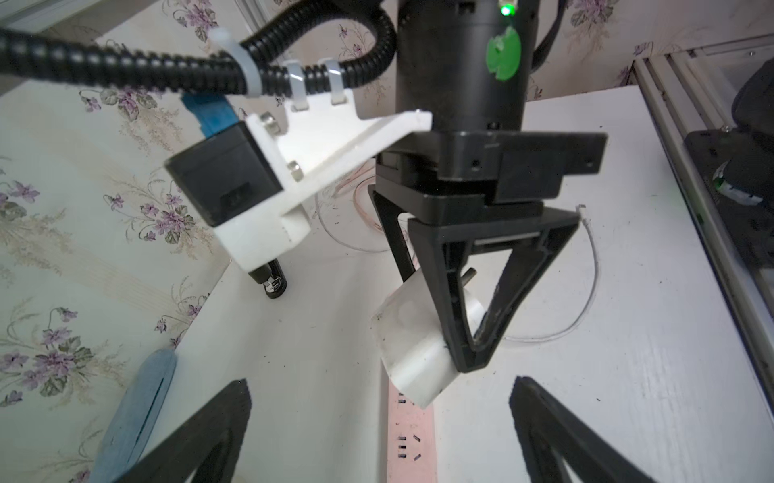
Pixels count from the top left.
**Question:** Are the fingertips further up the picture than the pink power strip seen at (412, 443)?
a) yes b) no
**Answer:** a

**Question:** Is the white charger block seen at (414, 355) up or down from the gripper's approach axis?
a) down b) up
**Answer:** a

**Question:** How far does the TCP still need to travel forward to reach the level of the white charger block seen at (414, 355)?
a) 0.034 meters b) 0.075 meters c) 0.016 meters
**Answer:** a

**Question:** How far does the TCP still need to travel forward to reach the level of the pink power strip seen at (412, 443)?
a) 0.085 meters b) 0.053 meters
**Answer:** a

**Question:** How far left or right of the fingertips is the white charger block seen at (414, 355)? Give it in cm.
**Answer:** right: 1.6 centimeters

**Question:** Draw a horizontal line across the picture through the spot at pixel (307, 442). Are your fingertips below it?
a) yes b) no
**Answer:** b

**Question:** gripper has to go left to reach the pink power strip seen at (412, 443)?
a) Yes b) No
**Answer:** b

